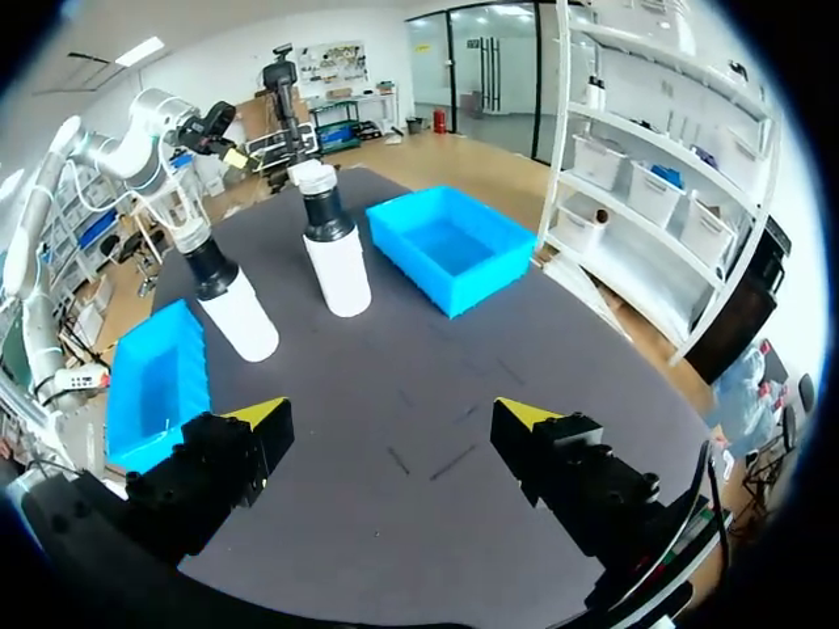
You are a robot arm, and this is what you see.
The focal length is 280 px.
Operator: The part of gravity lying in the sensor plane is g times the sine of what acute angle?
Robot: 41 degrees
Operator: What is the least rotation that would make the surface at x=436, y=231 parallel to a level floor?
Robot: 4 degrees
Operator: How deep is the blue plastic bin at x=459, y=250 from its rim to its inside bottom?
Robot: 6.6 cm
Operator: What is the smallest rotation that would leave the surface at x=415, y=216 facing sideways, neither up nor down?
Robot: 9 degrees
